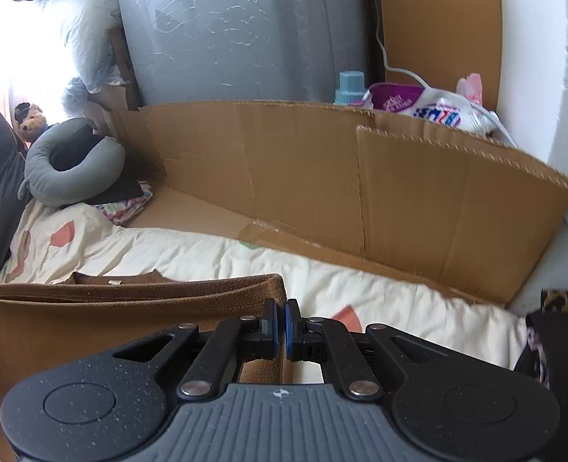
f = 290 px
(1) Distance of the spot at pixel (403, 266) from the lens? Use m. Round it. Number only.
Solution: 0.38
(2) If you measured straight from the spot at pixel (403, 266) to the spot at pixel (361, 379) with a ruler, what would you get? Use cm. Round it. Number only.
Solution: 35
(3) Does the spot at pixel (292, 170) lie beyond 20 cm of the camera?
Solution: yes
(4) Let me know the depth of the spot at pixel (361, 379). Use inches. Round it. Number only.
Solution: 2
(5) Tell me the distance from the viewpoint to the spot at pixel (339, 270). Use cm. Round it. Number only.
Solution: 39
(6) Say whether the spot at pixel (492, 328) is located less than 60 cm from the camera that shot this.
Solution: yes
